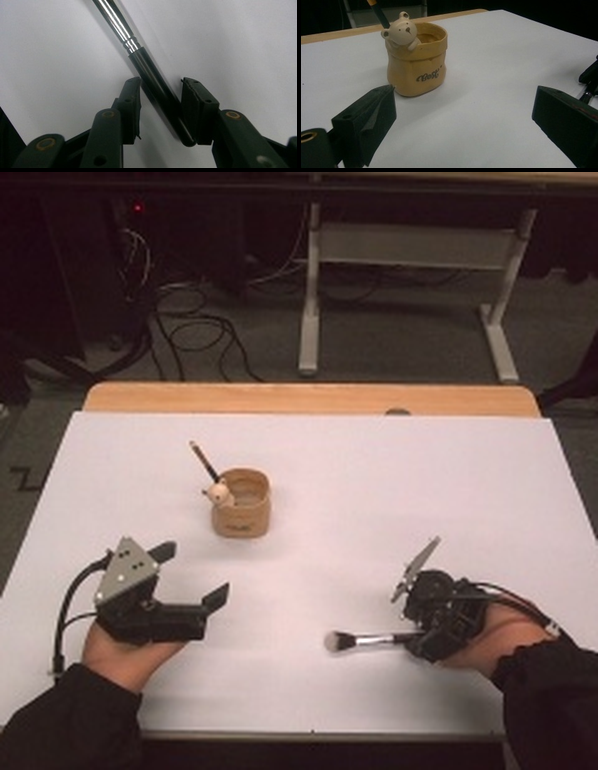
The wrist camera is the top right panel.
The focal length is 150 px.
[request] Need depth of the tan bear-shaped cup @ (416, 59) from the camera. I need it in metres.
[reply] Around 0.175 metres
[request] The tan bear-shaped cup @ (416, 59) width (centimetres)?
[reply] Around 7.4 centimetres
